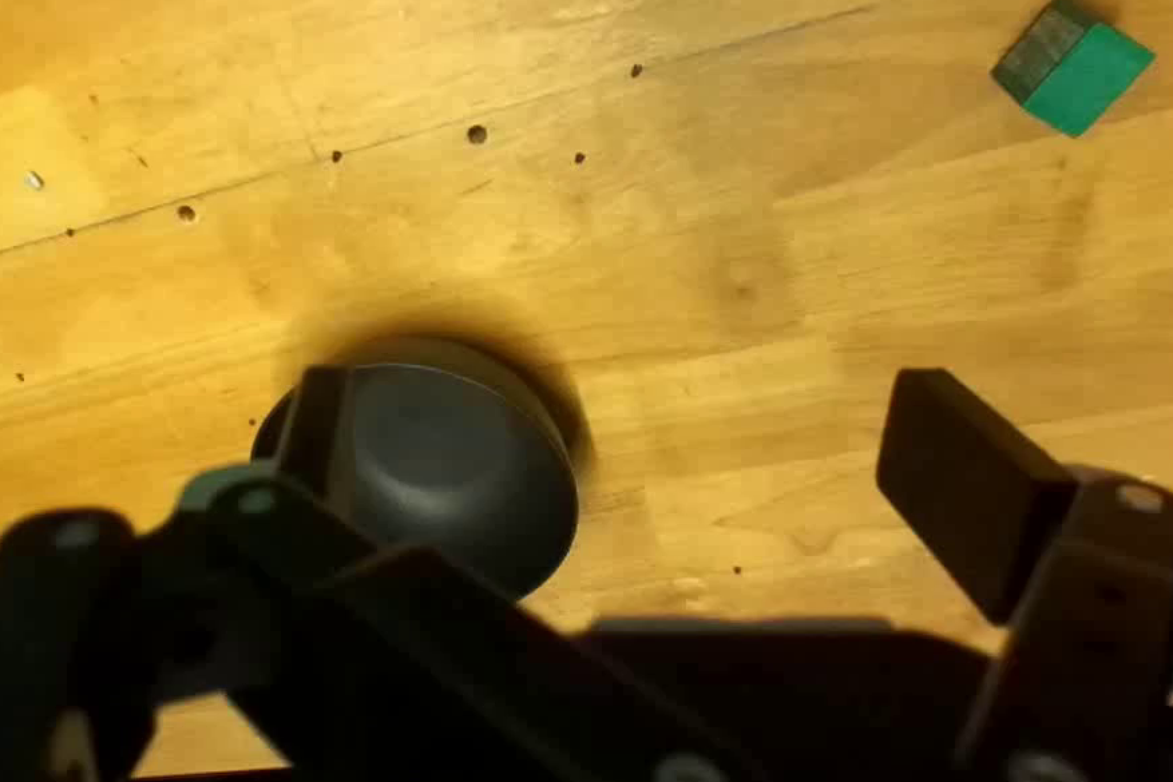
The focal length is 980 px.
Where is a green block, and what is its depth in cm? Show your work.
Position in the image: (1074, 71)
Edge pixels: (1028, 26), (1113, 103)
Apparent size = sqrt((1113 - 1028)^2 + (103 - 26)^2) = 115 px
Actual size ≈ 4.6 cm
Depth = focal length * actual size / apparent size = 980 * 4.6 / 115 = 39.2 cm
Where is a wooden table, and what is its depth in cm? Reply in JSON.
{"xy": [788, 285], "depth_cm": 48.5}
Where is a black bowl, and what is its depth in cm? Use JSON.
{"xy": [454, 472], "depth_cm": 57.4}
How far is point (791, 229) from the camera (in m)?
0.47
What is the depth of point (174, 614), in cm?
11.2
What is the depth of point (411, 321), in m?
0.53
